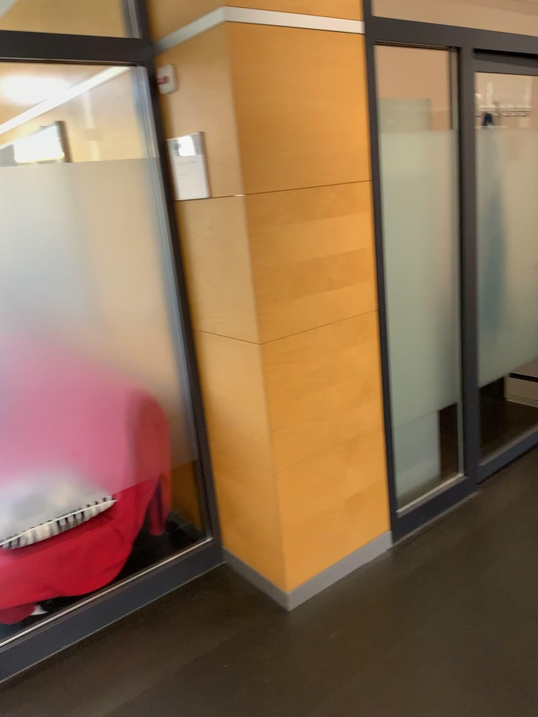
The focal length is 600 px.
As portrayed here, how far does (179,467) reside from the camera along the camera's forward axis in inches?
107

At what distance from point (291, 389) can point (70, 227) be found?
0.98m

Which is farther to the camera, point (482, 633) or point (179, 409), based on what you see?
point (179, 409)

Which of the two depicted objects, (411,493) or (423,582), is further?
(411,493)

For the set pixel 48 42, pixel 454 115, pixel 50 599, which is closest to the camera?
pixel 48 42

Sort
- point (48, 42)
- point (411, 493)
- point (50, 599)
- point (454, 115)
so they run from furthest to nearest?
point (411, 493), point (454, 115), point (50, 599), point (48, 42)

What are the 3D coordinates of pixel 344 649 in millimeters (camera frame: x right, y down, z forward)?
(268, 1041, 2072)

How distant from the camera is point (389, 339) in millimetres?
2699

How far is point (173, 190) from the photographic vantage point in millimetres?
2168

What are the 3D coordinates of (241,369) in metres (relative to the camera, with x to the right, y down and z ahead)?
(-0.09, 0.07, 2.11)

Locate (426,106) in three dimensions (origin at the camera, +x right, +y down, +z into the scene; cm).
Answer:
(67, -104, 253)

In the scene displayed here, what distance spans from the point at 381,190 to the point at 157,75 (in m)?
1.03

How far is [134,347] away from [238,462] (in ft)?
1.97

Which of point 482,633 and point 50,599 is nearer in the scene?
point 482,633

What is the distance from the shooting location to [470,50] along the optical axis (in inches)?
100

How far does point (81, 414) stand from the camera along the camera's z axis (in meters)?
2.22

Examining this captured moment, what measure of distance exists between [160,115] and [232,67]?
386mm

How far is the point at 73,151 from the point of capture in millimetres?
2727

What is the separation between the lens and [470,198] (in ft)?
9.37

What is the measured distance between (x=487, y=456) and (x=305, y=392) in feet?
4.91

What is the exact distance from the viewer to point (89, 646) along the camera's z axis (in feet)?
7.31

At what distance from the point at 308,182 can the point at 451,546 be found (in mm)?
1658

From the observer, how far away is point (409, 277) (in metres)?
2.65
